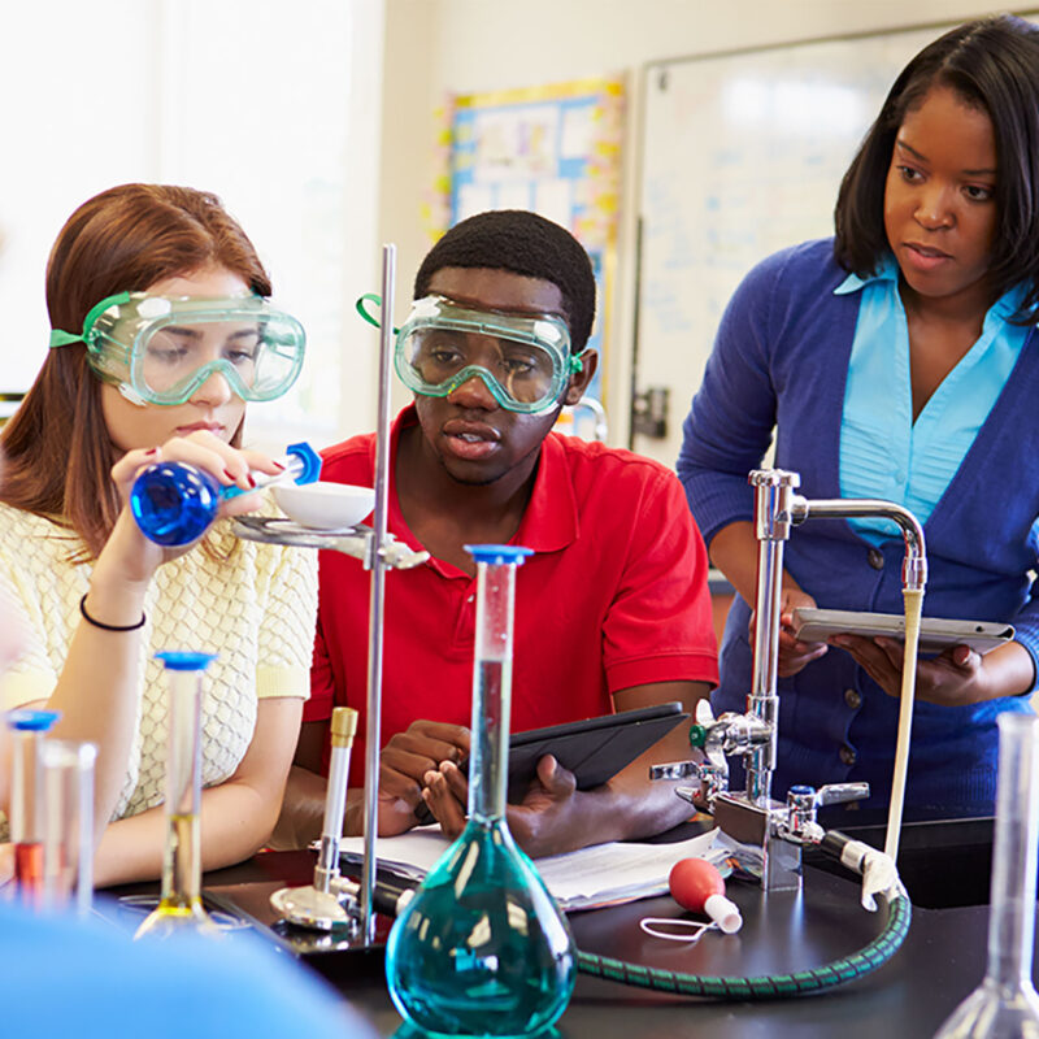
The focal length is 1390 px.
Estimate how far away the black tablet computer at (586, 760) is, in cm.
131.5
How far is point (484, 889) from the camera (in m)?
0.91
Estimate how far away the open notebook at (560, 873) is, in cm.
135.4
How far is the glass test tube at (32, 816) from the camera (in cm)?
67.4
